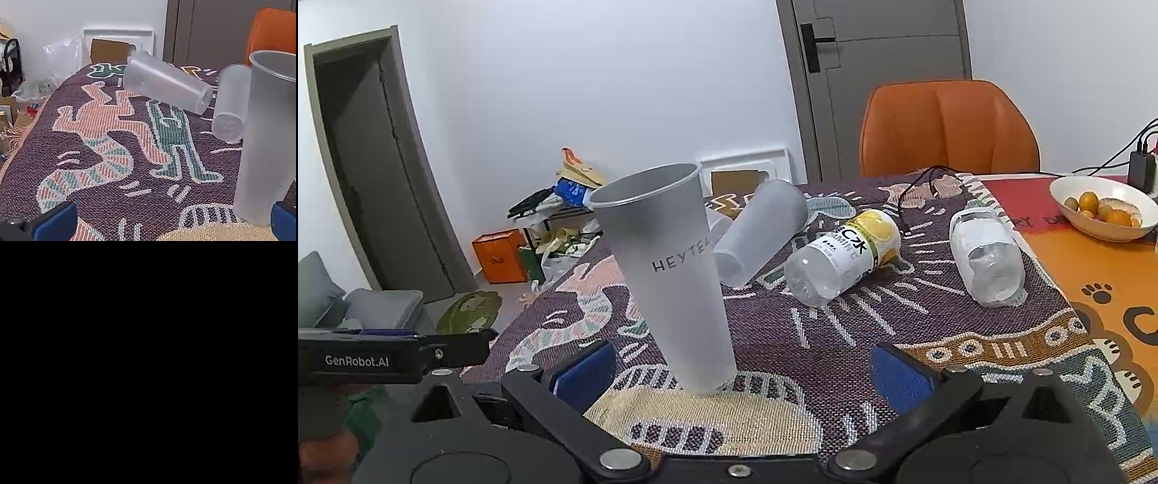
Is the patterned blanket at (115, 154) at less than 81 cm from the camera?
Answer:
yes
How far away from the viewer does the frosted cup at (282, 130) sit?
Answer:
approx. 23.0 cm
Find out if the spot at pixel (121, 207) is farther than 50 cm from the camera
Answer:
no
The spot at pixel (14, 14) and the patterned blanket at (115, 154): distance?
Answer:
approx. 172.7 cm
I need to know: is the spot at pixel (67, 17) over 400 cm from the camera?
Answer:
no
